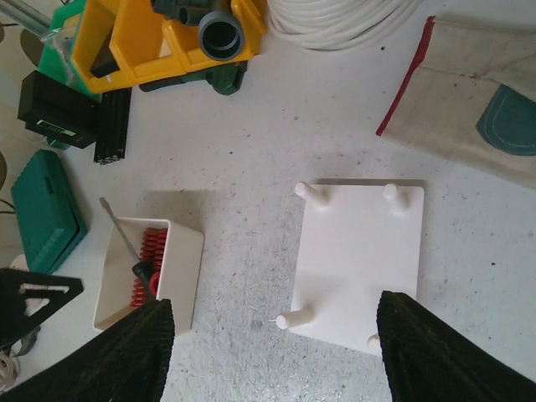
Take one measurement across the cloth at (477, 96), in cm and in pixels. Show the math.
Physical span ≈ 13.4 cm
Edge pixels: (455, 161), (502, 25)
Span in the image = √((502 − 455)² + (161 − 25)²) = 144 px
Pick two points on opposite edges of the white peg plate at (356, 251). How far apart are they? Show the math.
Physical span ≈ 17.1 cm
Edge pixels: (338, 345), (365, 179)
Span in the image = √((365 − 338)² + (345 − 179)²) = 168 px
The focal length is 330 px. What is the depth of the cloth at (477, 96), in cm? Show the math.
Distance = focal length × physical span ÷ span in the image = 330 × 13.4 ÷ 144 = 30.7 cm
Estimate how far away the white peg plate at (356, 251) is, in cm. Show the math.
Distance = focal length × physical span ÷ span in the image = 330 × 17.1 ÷ 168 = 33.6 cm
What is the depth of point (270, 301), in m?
0.373
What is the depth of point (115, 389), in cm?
6.5
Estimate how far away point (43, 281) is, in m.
0.335
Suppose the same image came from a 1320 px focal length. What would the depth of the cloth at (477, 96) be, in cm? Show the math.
Distance = focal length × physical span ÷ span in the image = 1320 × 13.4 ÷ 144 = 122.8 cm
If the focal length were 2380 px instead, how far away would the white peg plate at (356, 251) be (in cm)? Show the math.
Distance = focal length × physical span ÷ span in the image = 2380 × 17.1 ÷ 168 = 242.2 cm
